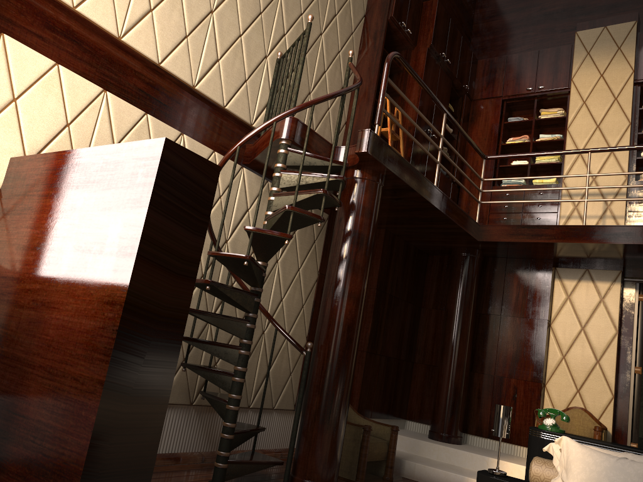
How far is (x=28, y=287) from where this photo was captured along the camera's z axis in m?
2.39

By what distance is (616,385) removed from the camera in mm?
5149

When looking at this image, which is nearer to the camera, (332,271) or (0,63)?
(0,63)

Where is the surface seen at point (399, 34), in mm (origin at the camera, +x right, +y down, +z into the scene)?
(786, -2098, 5646)

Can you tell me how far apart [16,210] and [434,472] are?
12.0 feet

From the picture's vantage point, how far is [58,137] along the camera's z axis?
3.04 meters

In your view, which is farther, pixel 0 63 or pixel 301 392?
pixel 301 392

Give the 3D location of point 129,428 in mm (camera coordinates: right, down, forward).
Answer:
(-696, 683, 2021)

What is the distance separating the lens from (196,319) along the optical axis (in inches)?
145

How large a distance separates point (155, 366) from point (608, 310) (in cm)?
459

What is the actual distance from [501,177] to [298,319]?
10.4 feet

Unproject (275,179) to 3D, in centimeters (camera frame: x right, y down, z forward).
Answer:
(-30, -40, 367)

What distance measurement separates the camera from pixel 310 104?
3.38 m

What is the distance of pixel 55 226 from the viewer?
2.40 meters

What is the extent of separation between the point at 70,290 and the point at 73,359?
289 mm

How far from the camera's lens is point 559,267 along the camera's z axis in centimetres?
564

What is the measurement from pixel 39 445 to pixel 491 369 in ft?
14.9

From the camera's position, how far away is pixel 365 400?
5279 millimetres

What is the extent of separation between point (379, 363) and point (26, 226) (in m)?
3.72

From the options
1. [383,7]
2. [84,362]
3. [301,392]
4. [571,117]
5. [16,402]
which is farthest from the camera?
[571,117]

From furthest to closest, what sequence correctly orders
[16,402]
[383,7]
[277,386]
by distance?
[383,7]
[277,386]
[16,402]

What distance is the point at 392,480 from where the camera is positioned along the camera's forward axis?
4.44m

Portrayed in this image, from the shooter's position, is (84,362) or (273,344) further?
(273,344)
